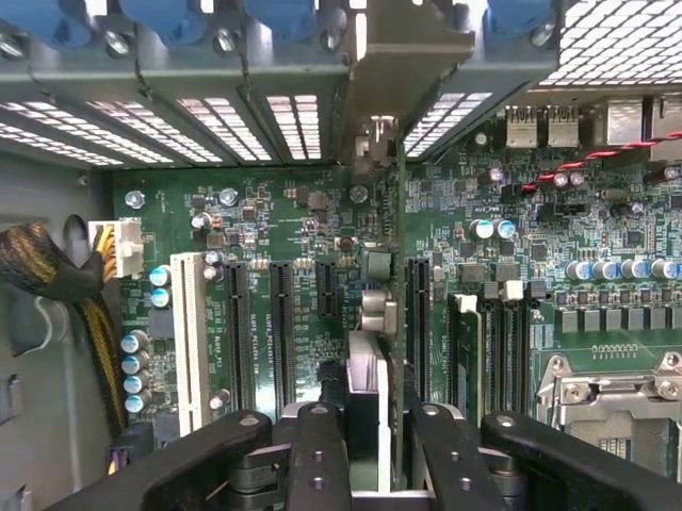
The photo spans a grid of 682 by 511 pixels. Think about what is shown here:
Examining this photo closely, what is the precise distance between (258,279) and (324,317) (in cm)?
3.5

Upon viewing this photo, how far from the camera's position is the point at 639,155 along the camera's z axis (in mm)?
169

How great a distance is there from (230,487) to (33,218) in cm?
11.7

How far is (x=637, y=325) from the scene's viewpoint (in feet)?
0.625

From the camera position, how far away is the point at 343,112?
0.359 ft

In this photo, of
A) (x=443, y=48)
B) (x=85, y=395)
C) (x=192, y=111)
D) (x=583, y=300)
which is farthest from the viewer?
(x=583, y=300)

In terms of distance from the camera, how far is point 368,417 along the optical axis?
11.8cm

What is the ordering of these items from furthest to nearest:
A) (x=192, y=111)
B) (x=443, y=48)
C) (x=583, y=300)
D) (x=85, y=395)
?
(x=583, y=300)
(x=85, y=395)
(x=192, y=111)
(x=443, y=48)

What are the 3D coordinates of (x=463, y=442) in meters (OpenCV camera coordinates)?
(0.028, 0.041, 0.093)

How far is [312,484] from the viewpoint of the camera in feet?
0.250

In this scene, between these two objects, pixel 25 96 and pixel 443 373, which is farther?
pixel 443 373

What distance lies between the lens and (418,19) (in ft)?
0.246

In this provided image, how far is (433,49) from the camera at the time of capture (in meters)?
0.078

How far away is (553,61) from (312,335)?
14.4cm

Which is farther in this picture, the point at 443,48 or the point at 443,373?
the point at 443,373

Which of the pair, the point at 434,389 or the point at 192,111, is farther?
the point at 434,389

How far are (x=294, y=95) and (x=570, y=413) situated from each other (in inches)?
7.41

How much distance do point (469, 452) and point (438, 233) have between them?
11.8cm

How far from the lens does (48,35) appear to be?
73 millimetres

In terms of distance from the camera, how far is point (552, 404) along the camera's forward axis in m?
0.177

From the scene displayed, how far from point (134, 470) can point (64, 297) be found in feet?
0.239

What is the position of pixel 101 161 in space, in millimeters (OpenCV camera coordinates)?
(-94, -39, 164)

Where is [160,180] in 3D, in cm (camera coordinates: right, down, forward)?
(-8.0, -3.6, 18.6)
